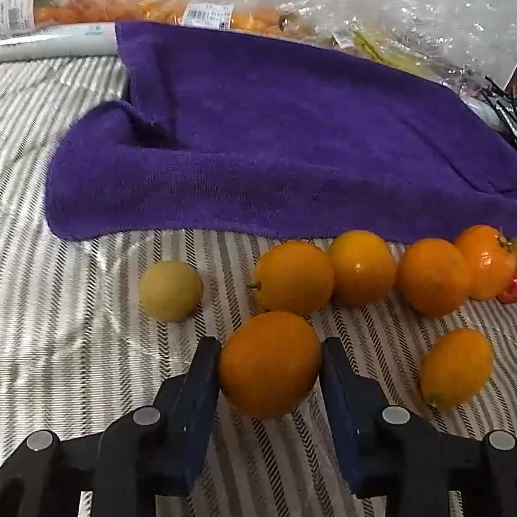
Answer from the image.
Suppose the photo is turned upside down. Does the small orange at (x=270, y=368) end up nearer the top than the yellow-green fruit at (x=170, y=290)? yes
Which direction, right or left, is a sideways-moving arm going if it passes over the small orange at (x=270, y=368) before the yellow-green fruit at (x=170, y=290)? left
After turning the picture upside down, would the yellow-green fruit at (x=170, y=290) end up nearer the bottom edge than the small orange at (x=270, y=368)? yes
